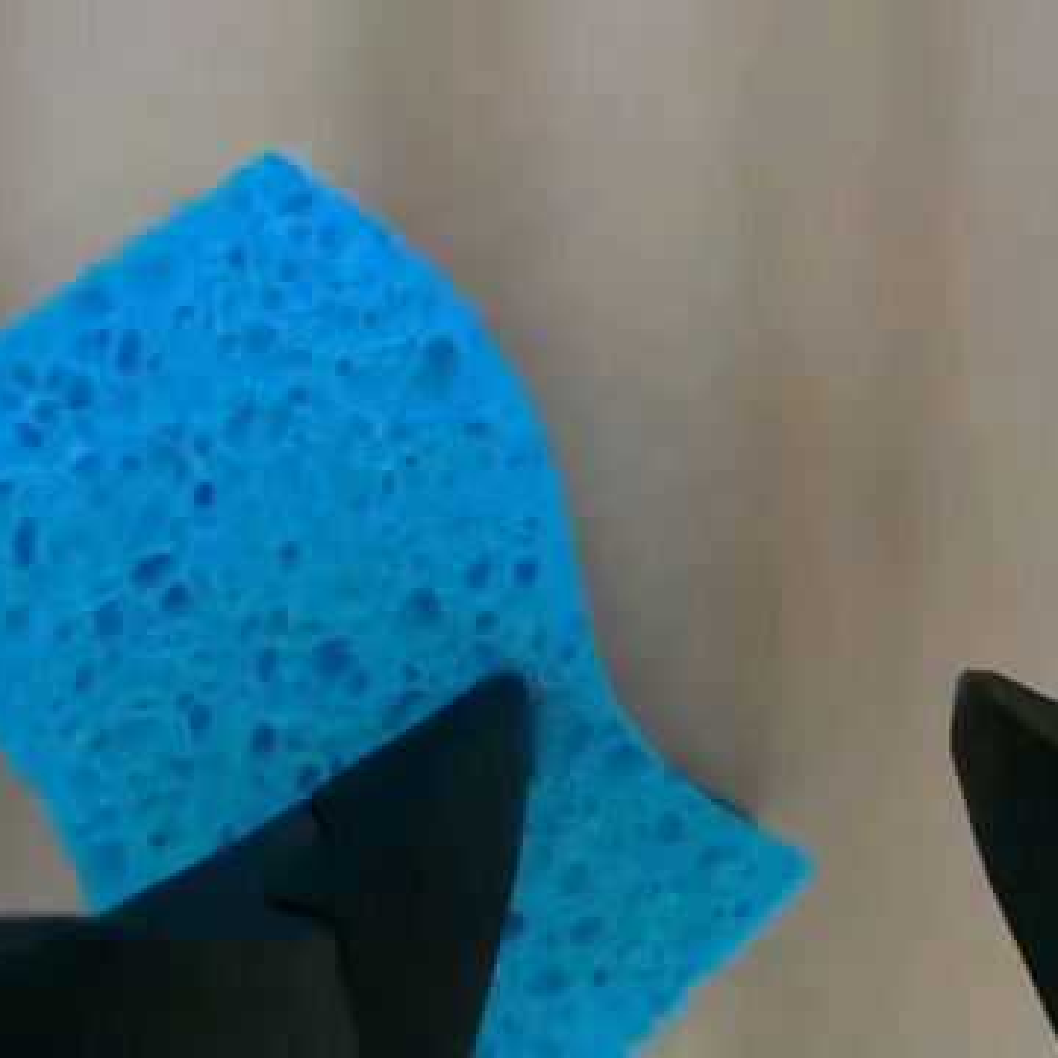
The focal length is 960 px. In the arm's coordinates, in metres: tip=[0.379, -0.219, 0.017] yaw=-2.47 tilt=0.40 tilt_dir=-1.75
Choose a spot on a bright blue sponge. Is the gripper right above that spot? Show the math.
Bright blue sponge: pixel (204, 559)
Where the gripper would land: (670, 662)
Gap right in the picture ~ -0.058 m
Gap up in the picture ~ 0.018 m
Picture right, in the arm's axes = (cos(yaw), sin(yaw)) = (cos(-2.47), sin(-2.47)) = (-0.783, -0.622)
Picture up, in the arm's axes = (-sin(yaw), cos(yaw)) = (0.622, -0.783)
Move = gap right * picture right + gap up * picture up = -0.058 * (-0.783, -0.622) + 0.018 * (0.622, -0.783) = (0.057, 0.022) m
Target = tip + move = (0.379, -0.219) + (0.057, 0.022) = (0.436, -0.197) m
Distance to move = sqrt(0.057**2 + 0.022**2) = 0.061 m
Lined up (within 0.02 m)? 0.061 >= 0.02, so no
